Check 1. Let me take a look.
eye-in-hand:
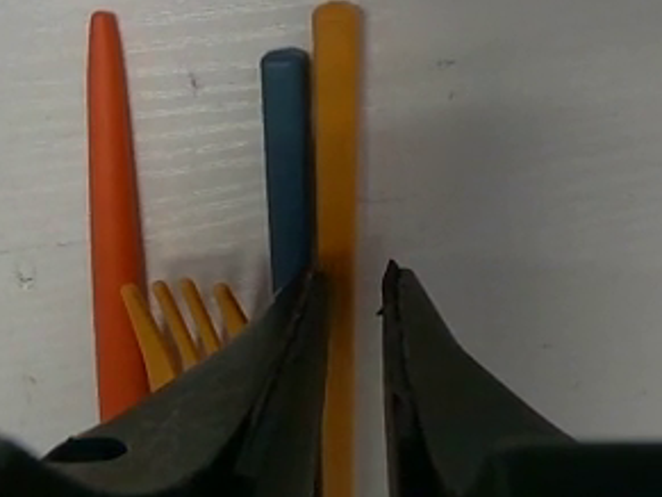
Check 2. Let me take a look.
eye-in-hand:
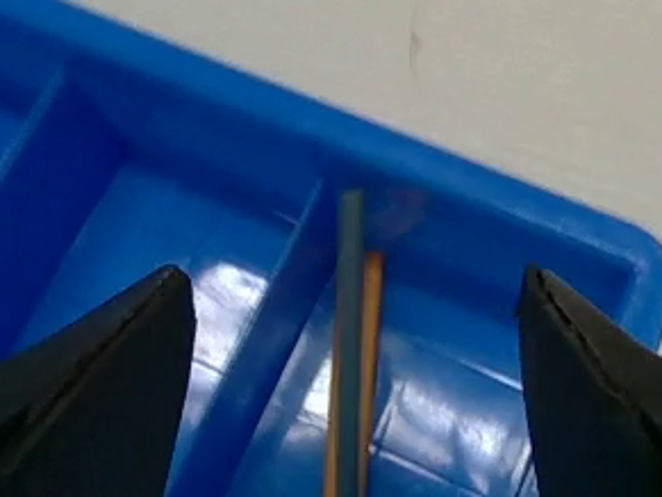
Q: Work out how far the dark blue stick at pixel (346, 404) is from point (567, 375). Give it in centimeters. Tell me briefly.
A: Looks like 14.7 cm.
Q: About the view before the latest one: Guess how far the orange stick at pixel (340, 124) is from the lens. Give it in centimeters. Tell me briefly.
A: I'd estimate 14.3 cm.
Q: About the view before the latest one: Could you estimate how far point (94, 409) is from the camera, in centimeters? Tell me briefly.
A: Looks like 17.1 cm.
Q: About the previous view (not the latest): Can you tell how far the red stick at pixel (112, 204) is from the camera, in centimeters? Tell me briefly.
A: Its depth is about 15.2 cm.
